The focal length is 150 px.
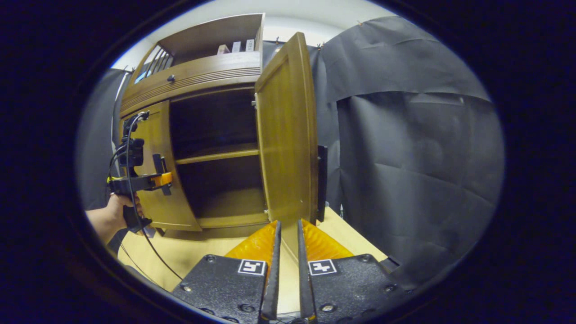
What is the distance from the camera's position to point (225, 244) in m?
0.424

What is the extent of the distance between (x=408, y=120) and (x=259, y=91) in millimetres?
642

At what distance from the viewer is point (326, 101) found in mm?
1065

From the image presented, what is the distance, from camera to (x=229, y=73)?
0.299 meters

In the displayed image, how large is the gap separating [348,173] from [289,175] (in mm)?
912

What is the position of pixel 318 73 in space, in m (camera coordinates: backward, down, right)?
(-1.010, -0.918, 0.259)

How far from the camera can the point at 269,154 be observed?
289 mm

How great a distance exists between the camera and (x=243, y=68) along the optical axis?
1.011 ft

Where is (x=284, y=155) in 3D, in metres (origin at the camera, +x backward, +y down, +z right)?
(-0.206, -0.016, -0.006)

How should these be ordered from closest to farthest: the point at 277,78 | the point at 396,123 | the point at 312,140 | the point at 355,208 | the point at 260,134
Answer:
1. the point at 312,140
2. the point at 277,78
3. the point at 260,134
4. the point at 396,123
5. the point at 355,208

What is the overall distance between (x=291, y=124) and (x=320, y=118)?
1.036 metres

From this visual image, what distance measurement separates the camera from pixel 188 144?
1.828 ft

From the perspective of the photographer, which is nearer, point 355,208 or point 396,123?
point 396,123

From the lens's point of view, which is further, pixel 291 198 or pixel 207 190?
pixel 207 190

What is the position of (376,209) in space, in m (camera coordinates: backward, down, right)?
(-0.664, 0.281, 0.488)

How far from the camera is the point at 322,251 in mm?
80

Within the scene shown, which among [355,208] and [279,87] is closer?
[279,87]

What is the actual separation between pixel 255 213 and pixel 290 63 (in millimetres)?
533

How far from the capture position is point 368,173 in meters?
0.734

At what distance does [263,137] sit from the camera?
0.315 meters

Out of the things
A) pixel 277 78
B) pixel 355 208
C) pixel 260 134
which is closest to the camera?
pixel 277 78

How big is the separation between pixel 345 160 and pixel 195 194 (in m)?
1.022

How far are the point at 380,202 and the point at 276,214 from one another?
0.608 metres
